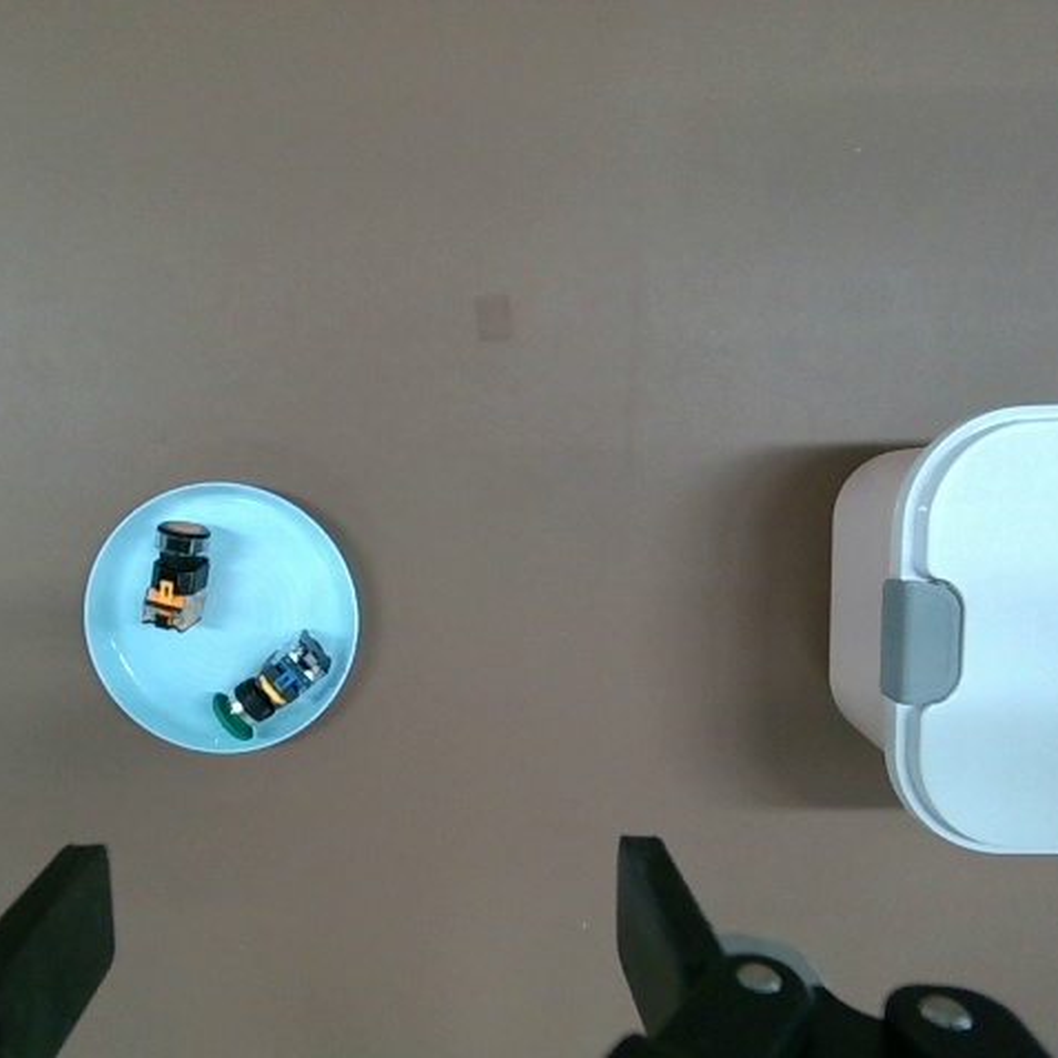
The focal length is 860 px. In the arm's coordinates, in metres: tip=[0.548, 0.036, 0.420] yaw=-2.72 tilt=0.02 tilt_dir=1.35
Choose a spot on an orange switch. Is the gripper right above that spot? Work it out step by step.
Orange switch: at (178, 580)
Going straight down, the gripper lands at: (417, 560)
Gap right in the image ≈ -0.152 m
Gap up in the image ≈ -0.004 m
Image right, in the arm's axes = (cos(yaw), sin(yaw)) = (cos(-2.72), sin(-2.72)) = (-0.912, -0.409)
Image up, in the arm's axes = (-sin(yaw), cos(yaw)) = (0.409, -0.912)
Move = gap right × image right + gap up × image up = -0.152 × (-0.912, -0.409) + (-0.004) × (0.409, -0.912) = (0.137, 0.066) m
Target = tip + move = (0.548, 0.036) + (0.137, 0.066) = (0.685, 0.102) m
Distance to move = √(0.137² + 0.066²) = 0.152 m
Lined up (within 0.02 m)? 0.152 ≥ 0.02, so no
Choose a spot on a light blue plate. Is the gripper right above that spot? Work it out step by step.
Light blue plate: at (273, 577)
Going straight down, the gripper lands at: (417, 560)
Gap right in the image ≈ -0.099 m
Gap up in the image ≈ -0.010 m
Image right, in the arm's axes = (cos(yaw), sin(yaw)) = (cos(-2.72), sin(-2.72)) = (-0.912, -0.409)
Image up, in the arm's axes = (-sin(yaw), cos(yaw)) = (0.409, -0.912)
Move = gap right × image right + gap up × image up = -0.099 × (-0.912, -0.409) + (-0.010) × (0.409, -0.912) = (0.086, 0.050) m
Target = tip + move = (0.548, 0.036) + (0.086, 0.050) = (0.634, 0.086) m
Distance to move = √(0.086² + 0.050²) = 0.099 m
Lined up (within 0.02 m)? 0.099 ≥ 0.02, so no
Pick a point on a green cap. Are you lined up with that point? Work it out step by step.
Green cap: at (278, 684)
Going straight down, the gripper lands at: (417, 560)
Gap right in the image ≈ -0.091 m
Gap up in the image ≈ -0.074 m
Image right, in the arm's axes = (cos(yaw), sin(yaw)) = (cos(-2.72), sin(-2.72)) = (-0.912, -0.409)
Image up, in the arm's axes = (-sin(yaw), cos(yaw)) = (0.409, -0.912)
Move = gap right × image right + gap up × image up = -0.091 × (-0.912, -0.409) + (-0.074) × (0.409, -0.912) = (0.053, 0.105) m
Target = tip + move = (0.548, 0.036) + (0.053, 0.105) = (0.601, 0.141) m
Distance to move = √(0.053² + 0.105²) = 0.118 m
Lined up (within 0.02 m)? 0.118 ≥ 0.02, so no
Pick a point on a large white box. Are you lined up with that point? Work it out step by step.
Large white box: at (1021, 659)
Going straight down, the gripper lands at: (417, 560)
Gap right in the image ≈ 0.309 m
Gap up in the image ≈ -0.034 m
Image right, in the arm's axes = (cos(yaw), sin(yaw)) = (cos(-2.72), sin(-2.72)) = (-0.912, -0.409)
Image up, in the arm's axes = (-sin(yaw), cos(yaw)) = (0.409, -0.912)
Move = gap right × image right + gap up × image up = 0.309 × (-0.912, -0.409) + (-0.034) × (0.409, -0.912) = (-0.296, -0.095) m
Target = tip + move = (0.548, 0.036) + (-0.296, -0.095) = (0.252, -0.059) m
Distance to move = √((-0.296)² + (-0.095)²) = 0.311 m
Lined up (within 0.02 m)? 0.311 ≥ 0.02, so no
